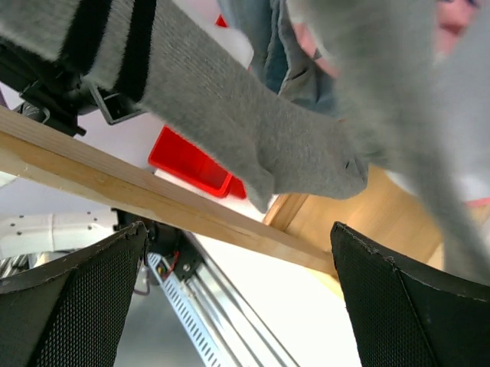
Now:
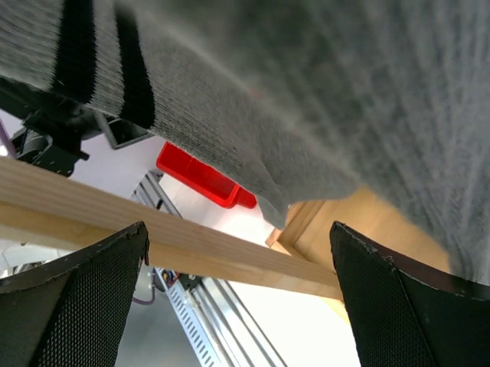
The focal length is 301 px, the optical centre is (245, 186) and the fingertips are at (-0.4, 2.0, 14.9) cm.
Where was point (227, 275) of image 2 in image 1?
[228, 238]
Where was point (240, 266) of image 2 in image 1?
[240, 229]
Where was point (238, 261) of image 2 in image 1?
[238, 225]
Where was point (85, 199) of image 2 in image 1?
[102, 159]
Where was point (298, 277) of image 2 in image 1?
[291, 247]
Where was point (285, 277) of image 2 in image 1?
[280, 246]
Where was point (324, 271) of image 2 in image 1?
[315, 248]
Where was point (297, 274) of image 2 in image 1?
[290, 244]
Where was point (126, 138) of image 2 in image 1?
[121, 113]
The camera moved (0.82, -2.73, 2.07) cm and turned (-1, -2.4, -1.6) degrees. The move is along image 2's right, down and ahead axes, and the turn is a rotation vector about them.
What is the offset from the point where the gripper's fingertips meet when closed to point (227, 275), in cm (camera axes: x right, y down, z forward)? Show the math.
In image 1: (228, 238)
Lens distortion: small
With the camera's turn undone = (228, 238) rotated by (1, 2.4, 1.6) degrees = (239, 232)
Disparity in y = 232 - 275 = -43 px
Pixels from centre = 232 - 186 = 46 px
Depth = (focal length × move down - pixels from centre × move ahead) / disparity = (301 × (-2.73) - 46 × 2.07) / (-43) = (-821.73 - 95.22) / (-43) = -916.95 / (-43) = 21.3 cm
Right of the camera = (x - centre x) × depth / focal length = (227 - 245) × 21.3 / 301 = -1.3 cm
Down from the camera = (y - centre y) × depth / focal length = (275 - 186) × 21.3 / 301 = 6.3 cm
Offset = (right, down, depth) - fingertips = (-1.3, 6.3, 21.3) - (-0.4, 2.0, 14.9) = (-0.9, 4.3, 6.4) cm
Between the fingers? no
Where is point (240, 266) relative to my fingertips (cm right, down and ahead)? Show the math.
In image 1: (240, 229)
Lens distortion: small
With the camera's turn undone = (240, 229) rotated by (1, 2.4, 1.6) degrees = (251, 224)
Disparity in y = 224 - 266 = -42 px
Pixels from centre = 224 - 186 = 38 px
Depth = (focal length × move down - pixels from centre × move ahead) / disparity = (301 × (-2.73) - 38 × 2.07) / (-42) = (-821.73 - 78.66) / (-42) = -900.39 / (-42) = 21.4 cm
Right of the camera = (x - centre x) × depth / focal length = (240 - 245) × 21.4 / 301 = -0.4 cm
Down from the camera = (y - centre y) × depth / focal length = (266 - 186) × 21.4 / 301 = 5.7 cm
Offset = (right, down, depth) - fingertips = (-0.4, 5.7, 21.4) - (-0.4, 2.0, 14.9) = (0.0, 3.7, 6.5) cm
Between the fingers? no
